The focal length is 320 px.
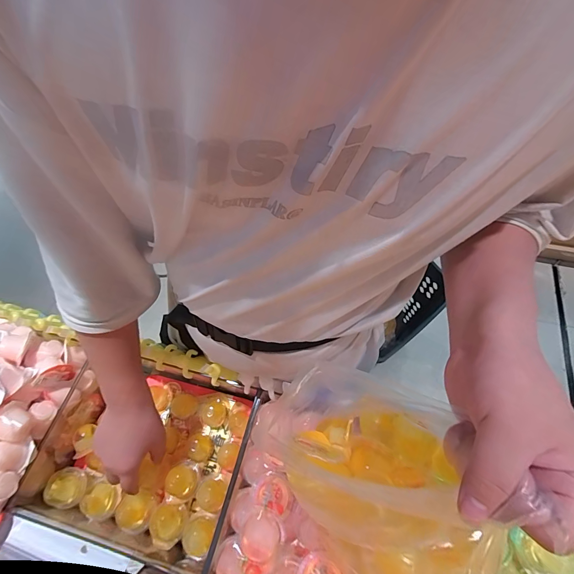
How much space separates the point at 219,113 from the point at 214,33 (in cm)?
3.3

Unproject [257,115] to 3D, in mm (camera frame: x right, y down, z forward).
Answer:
(-16, -92, 170)

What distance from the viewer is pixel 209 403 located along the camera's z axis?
1.934 feet

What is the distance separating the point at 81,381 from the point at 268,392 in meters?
0.32

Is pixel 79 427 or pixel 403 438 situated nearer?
pixel 403 438

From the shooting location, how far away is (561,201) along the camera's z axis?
28.2 cm

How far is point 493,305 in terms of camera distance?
240 mm

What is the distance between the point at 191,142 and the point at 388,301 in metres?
0.26

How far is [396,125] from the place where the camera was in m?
0.17

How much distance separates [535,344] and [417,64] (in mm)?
193

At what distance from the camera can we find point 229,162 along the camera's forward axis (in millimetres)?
192

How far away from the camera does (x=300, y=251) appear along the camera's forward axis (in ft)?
0.79

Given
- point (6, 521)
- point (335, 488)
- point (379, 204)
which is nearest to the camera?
point (379, 204)

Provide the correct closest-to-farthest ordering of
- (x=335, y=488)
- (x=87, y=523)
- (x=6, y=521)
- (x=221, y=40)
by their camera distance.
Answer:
(x=221, y=40), (x=335, y=488), (x=6, y=521), (x=87, y=523)

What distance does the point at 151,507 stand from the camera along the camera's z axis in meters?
0.48

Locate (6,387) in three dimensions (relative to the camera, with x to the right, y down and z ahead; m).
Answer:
(-0.412, 0.148, 0.466)

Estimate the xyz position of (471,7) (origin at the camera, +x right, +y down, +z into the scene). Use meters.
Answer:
(0.079, -0.120, 0.136)

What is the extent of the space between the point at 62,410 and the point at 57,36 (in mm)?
523

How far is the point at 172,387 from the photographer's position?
0.60m

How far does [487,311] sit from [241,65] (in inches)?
9.11

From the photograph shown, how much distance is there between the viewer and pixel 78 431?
0.53 metres

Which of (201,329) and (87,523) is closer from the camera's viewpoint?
(201,329)
